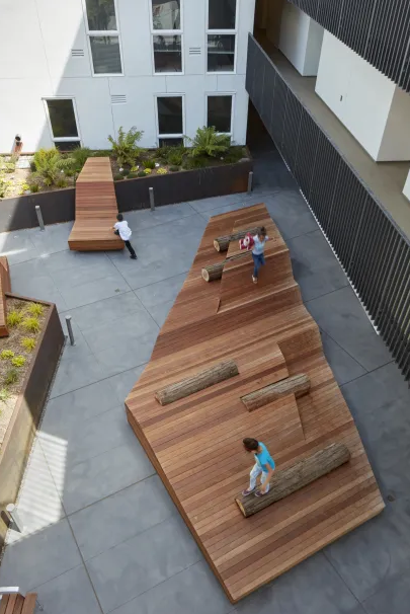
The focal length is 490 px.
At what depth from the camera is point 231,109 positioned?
55.5 feet

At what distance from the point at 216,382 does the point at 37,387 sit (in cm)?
344

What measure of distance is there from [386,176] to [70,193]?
9018 mm

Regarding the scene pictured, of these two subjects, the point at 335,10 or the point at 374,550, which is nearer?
the point at 374,550

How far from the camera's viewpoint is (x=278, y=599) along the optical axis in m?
6.90

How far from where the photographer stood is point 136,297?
12.1 m

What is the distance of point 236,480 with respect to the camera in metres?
7.83

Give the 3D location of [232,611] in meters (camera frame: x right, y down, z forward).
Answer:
(0.39, 4.30, 6.81)

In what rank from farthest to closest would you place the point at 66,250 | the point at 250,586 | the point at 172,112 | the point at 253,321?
1. the point at 172,112
2. the point at 66,250
3. the point at 253,321
4. the point at 250,586

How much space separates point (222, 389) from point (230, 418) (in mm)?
635

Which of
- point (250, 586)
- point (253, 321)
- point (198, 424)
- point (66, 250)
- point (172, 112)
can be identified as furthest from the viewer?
point (172, 112)

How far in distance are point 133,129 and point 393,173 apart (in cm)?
1005

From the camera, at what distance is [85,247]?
44.3ft

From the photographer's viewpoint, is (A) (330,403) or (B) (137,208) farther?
(B) (137,208)

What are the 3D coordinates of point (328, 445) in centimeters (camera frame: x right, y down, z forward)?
(214, 240, 843)

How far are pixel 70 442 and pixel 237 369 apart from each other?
11.1 ft

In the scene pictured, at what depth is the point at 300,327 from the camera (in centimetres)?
1058

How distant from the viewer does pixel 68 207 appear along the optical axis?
1465cm

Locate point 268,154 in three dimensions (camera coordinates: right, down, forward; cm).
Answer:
(239, -571, 1835)

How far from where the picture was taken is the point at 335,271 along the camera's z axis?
42.6 feet

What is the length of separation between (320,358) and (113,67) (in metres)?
11.6

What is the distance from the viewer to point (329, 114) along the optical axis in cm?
1180

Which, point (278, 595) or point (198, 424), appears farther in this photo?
point (198, 424)
